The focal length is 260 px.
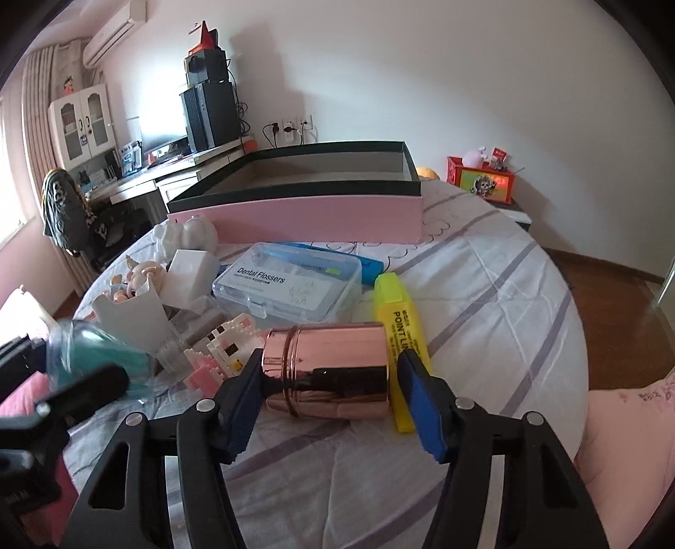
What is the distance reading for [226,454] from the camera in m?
0.060

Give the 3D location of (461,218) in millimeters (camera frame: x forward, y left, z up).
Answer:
(256, -143, 79)

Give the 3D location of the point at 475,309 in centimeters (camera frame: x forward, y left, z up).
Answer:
(15.6, -9.6, -1.4)

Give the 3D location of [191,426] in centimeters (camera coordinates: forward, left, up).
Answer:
(6.1, 4.2, -4.1)

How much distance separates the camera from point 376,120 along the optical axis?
1.124 meters

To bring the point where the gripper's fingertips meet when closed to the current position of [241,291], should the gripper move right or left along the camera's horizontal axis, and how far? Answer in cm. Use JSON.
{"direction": "left", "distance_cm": 5.8}

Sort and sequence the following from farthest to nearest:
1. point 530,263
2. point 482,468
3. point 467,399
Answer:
point 530,263 → point 467,399 → point 482,468

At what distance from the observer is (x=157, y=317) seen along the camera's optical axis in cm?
13.8

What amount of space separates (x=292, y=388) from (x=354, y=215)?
164 mm

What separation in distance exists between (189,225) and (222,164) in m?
1.097

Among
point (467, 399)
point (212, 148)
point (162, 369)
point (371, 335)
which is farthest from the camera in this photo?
point (212, 148)

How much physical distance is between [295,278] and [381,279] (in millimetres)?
56

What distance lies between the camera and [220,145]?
1.097 meters

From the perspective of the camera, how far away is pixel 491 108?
899 millimetres

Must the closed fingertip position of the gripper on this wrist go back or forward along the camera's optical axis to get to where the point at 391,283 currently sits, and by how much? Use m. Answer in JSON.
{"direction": "forward", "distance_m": 0.035}

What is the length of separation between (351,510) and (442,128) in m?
1.448

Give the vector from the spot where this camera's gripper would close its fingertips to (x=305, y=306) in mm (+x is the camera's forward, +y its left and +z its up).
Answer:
(11, 16, 27)

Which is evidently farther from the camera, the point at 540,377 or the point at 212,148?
the point at 212,148

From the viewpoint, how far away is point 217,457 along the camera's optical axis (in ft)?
0.192

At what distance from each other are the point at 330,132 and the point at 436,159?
58.4 centimetres

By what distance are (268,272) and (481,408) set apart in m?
0.139

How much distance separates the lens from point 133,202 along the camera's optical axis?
4.558ft

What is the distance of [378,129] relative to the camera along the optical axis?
1.153 metres

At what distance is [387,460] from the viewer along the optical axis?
0.310 feet

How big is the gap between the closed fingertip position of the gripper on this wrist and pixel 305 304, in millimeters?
34

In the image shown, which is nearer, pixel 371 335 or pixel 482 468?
pixel 482 468

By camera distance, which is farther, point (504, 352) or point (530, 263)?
point (530, 263)
